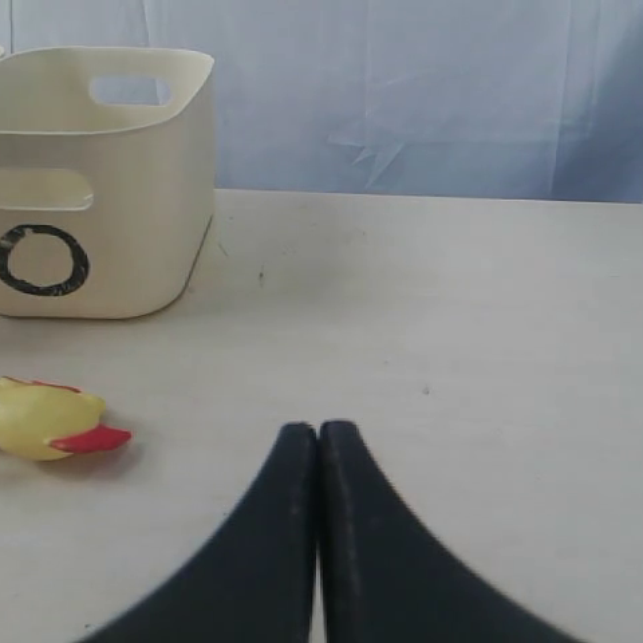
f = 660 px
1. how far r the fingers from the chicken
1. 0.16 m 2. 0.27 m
2. 0.27 m
